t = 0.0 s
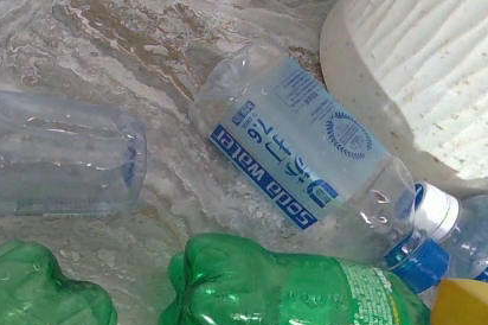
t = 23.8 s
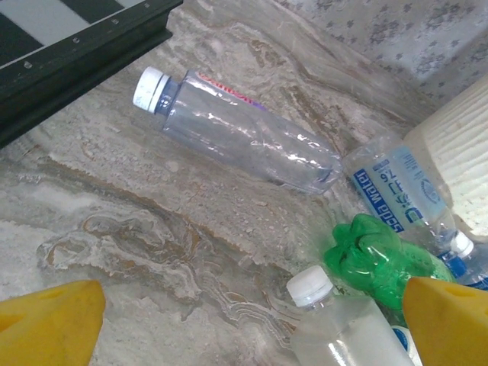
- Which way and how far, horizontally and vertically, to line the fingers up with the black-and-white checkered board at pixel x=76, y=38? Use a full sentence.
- Lining up the fingers on the black-and-white checkered board at pixel x=76, y=38 means moving them 12.3 cm left and 7.4 cm up.
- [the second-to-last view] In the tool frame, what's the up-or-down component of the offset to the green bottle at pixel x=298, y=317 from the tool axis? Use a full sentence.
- The up/down offset of the green bottle at pixel x=298, y=317 from the tool axis, in the gripper's frame, is 7.7 cm down.
